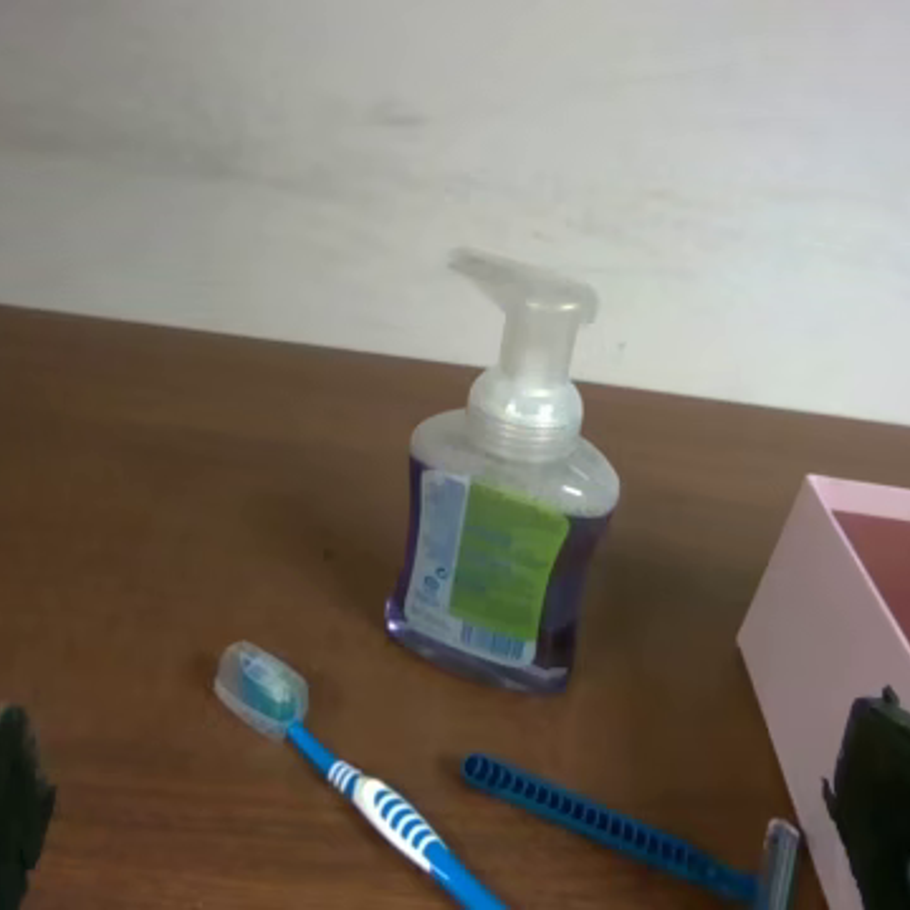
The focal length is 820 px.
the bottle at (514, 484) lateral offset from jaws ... Right by 1 in
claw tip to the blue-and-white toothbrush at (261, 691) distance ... 9 in
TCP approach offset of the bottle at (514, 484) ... 7 in
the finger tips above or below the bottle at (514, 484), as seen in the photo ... Below
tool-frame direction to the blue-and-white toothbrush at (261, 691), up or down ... Down
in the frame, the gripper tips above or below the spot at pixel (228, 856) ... Above
